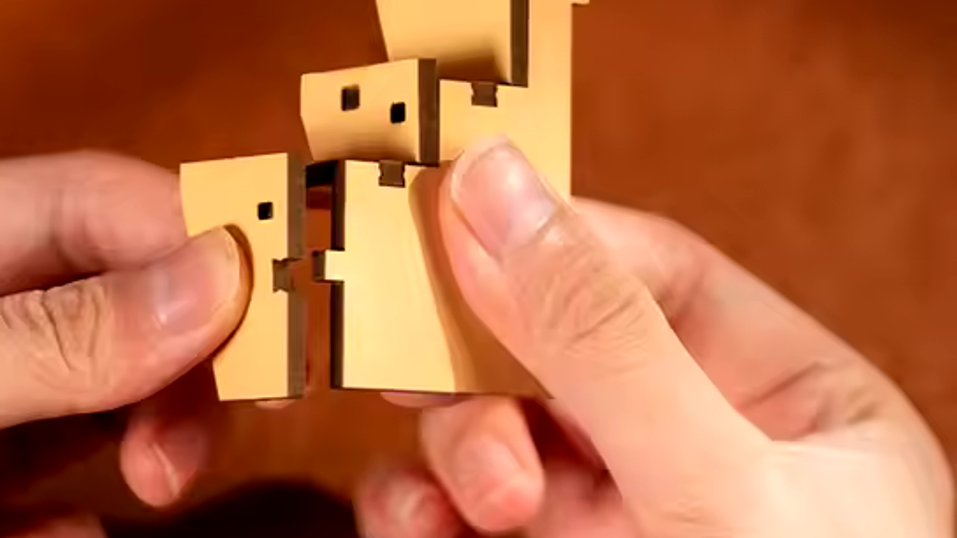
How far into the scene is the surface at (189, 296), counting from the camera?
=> 30.0 cm.
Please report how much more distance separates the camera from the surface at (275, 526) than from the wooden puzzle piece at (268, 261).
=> Looks like 8.7 cm.
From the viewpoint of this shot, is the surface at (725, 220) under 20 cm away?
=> no
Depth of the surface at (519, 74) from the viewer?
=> Roughly 30.5 cm.
